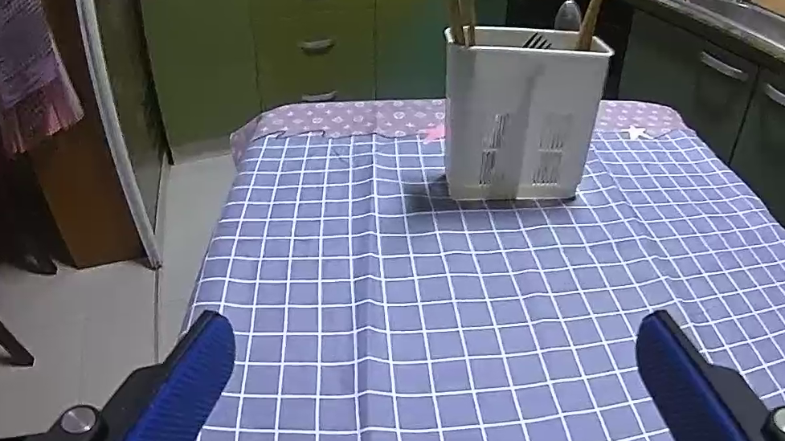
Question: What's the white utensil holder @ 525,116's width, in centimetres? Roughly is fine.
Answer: Roughly 14 centimetres.

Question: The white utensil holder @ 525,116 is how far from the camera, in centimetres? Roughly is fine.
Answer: Estimated at 43 centimetres.

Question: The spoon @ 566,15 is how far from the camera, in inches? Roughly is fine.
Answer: The camera is 17 inches from the spoon @ 566,15.

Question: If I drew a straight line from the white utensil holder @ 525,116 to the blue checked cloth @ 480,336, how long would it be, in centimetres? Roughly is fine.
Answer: The distance is about 20 centimetres.

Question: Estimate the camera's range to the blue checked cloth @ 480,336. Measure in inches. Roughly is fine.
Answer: Close to 14 inches.

